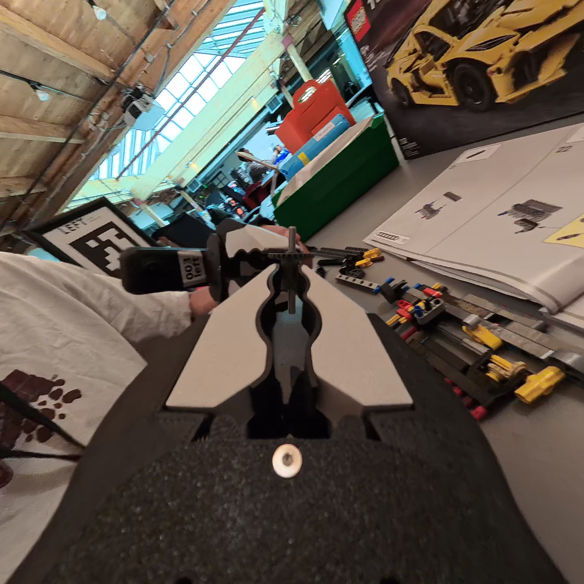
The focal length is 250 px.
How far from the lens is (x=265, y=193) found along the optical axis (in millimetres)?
3146

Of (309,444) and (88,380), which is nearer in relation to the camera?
(309,444)

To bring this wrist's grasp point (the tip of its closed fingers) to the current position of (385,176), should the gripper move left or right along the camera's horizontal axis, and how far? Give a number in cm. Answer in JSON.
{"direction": "right", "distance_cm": 20.0}

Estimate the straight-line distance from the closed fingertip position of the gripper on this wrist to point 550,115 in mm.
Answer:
375

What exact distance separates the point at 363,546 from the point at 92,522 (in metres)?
0.046

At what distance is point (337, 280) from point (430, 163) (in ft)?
0.910

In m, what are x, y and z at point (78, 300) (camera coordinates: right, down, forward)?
(-0.309, 0.012, 0.354)

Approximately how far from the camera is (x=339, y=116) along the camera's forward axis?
1.129 m

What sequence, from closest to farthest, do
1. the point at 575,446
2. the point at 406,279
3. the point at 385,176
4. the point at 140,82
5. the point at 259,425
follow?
the point at 575,446, the point at 259,425, the point at 406,279, the point at 385,176, the point at 140,82

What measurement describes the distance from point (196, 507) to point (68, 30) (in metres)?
4.979

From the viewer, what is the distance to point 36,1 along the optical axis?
8.081ft

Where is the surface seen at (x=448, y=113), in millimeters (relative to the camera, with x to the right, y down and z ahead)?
(236, -270, 370)

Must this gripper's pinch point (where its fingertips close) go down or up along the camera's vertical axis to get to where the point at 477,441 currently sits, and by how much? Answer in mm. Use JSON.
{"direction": "down", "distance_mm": 49}

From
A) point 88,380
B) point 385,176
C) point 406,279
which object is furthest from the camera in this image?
point 385,176

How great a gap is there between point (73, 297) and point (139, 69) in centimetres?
540.7

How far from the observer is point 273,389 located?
275mm

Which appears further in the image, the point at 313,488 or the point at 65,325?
the point at 65,325

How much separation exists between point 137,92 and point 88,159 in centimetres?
145.8

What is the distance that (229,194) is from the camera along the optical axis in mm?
3343

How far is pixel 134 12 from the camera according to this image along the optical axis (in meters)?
3.315

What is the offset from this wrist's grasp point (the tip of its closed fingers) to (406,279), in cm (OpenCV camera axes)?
(12.4, 0.2, 11.3)

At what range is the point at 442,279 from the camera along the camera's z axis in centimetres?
23.3

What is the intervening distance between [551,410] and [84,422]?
392 millimetres

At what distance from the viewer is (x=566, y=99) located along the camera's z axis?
26.4cm

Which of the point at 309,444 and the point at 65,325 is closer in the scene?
the point at 309,444

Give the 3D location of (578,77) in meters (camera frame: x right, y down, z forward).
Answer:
(0.288, -0.215, 0.246)

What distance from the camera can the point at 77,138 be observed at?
13.317 feet
